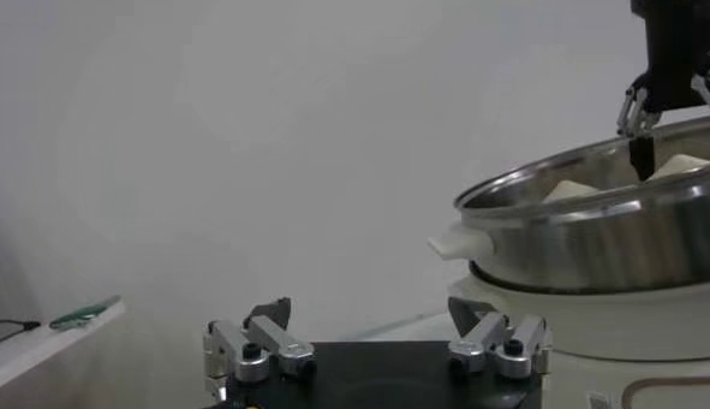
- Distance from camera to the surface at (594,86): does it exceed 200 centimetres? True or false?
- False
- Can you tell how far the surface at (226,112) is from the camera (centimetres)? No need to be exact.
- 68 centimetres
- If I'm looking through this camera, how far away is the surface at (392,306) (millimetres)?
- 708 millimetres
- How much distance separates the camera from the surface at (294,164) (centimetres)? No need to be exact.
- 69 centimetres
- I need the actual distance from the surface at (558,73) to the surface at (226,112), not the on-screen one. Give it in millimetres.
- 563 millimetres
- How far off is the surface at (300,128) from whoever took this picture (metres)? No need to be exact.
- 0.68 metres
